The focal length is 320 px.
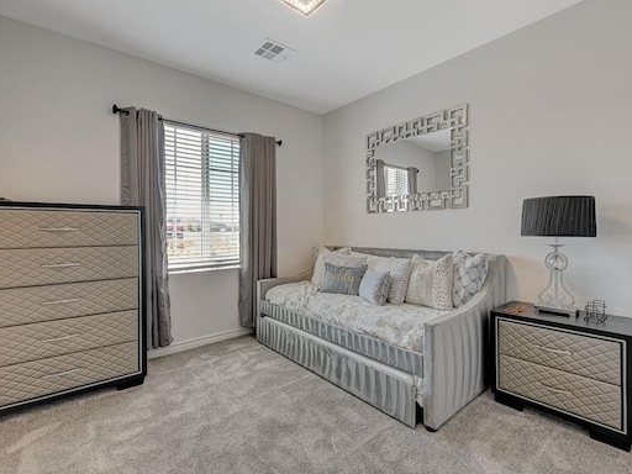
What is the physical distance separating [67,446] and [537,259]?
10.5 ft

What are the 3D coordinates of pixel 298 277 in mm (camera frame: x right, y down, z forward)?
(-194, 462, 3761)

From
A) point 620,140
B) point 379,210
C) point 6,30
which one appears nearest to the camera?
point 620,140

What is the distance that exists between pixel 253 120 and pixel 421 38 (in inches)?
77.5

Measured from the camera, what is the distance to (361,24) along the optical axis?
7.80 ft

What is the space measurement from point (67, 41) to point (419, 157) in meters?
3.12

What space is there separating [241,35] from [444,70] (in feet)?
5.93

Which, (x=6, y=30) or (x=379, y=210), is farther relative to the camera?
(x=379, y=210)

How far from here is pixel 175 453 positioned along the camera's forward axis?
1782 mm

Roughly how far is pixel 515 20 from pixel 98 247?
11.3 ft

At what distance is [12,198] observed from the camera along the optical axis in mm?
2506

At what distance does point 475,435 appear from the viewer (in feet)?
5.96

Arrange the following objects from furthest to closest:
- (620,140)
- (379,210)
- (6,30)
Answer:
1. (379,210)
2. (6,30)
3. (620,140)

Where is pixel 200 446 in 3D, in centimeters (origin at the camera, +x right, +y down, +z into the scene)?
(-63, 115, 184)

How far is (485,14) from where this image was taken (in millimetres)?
2206

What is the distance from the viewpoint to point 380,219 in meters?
3.56

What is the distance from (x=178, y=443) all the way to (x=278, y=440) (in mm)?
549

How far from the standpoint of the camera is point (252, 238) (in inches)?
142

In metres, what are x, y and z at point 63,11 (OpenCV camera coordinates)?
(-1.77, -1.59, 2.39)

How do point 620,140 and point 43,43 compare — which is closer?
point 620,140

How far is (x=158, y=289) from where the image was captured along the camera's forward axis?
9.90 ft

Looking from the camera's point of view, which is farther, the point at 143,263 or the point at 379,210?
the point at 379,210

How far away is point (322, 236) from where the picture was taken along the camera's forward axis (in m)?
4.37
